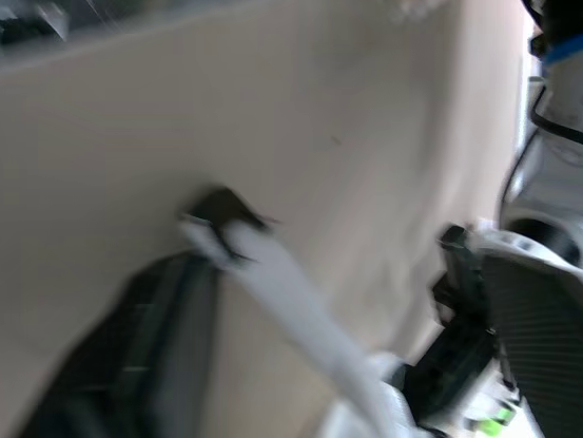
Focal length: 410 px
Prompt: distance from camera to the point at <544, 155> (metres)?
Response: 0.22

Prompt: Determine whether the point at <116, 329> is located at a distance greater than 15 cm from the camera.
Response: No

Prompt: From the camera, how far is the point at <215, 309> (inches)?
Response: 3

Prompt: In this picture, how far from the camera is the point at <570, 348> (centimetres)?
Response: 7

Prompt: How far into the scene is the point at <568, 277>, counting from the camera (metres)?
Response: 0.07

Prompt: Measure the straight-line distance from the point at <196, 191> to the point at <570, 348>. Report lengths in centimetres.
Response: 8

